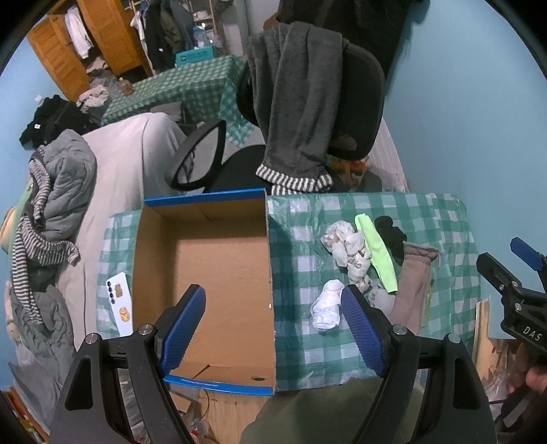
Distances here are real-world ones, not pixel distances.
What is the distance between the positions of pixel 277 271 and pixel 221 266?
0.109m

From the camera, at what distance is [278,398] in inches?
12.18

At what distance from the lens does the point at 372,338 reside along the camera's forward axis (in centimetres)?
7.4

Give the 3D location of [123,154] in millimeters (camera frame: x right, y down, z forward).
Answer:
(-761, -386, 824)

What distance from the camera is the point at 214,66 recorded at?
1.179m

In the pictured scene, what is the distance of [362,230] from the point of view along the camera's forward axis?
0.400 meters

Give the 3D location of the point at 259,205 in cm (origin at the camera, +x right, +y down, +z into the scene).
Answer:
(-2.3, -4.3, 35.8)

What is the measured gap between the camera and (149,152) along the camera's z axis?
2.850ft

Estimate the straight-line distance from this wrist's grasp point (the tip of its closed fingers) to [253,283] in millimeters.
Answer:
260

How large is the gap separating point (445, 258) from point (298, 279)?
0.361m

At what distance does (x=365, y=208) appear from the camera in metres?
0.417

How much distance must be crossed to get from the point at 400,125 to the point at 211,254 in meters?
0.928

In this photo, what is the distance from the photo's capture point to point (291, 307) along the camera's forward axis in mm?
364

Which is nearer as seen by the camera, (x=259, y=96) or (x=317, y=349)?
(x=317, y=349)

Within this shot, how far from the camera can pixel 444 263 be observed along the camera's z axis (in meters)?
0.362

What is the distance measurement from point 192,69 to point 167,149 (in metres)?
0.857

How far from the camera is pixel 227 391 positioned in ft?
0.734

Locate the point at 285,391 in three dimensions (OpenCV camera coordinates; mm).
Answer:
(24, 306, 312)

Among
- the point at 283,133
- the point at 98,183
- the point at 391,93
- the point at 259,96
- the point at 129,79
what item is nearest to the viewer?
the point at 259,96

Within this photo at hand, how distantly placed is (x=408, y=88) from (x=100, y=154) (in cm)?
159.3

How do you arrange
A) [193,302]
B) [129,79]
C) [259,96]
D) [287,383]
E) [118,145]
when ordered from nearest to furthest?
[193,302], [287,383], [259,96], [118,145], [129,79]

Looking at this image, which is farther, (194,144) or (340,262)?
(194,144)

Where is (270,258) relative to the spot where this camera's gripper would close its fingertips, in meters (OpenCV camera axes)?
(-0.003, 0.019, 0.264)

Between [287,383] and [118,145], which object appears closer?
[287,383]

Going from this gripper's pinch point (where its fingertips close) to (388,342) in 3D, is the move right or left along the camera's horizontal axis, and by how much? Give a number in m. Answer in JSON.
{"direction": "right", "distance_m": 0.048}

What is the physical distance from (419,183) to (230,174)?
728 millimetres

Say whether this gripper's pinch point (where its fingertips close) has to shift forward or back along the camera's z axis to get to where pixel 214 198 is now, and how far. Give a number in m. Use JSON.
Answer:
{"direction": "forward", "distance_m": 0.199}
